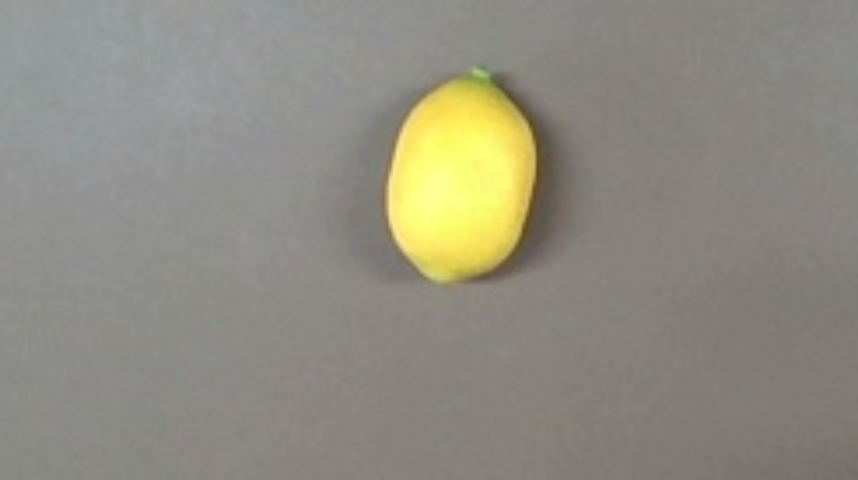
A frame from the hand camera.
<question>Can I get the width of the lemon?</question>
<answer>Approximately 58 mm.</answer>
